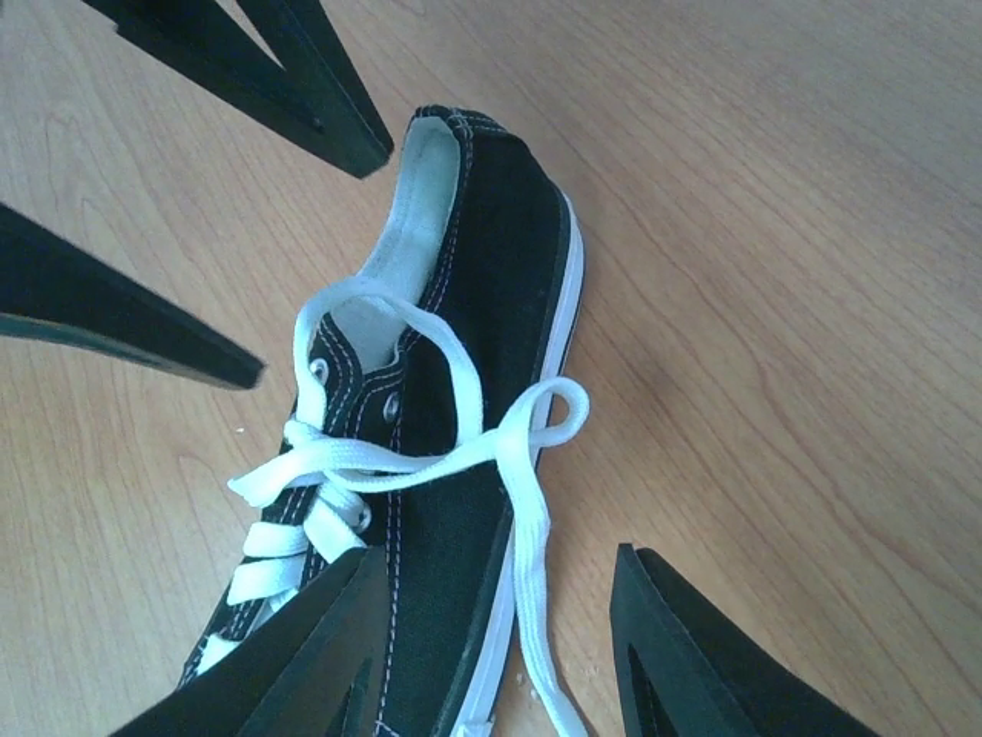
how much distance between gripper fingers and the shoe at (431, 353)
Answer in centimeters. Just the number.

9.9

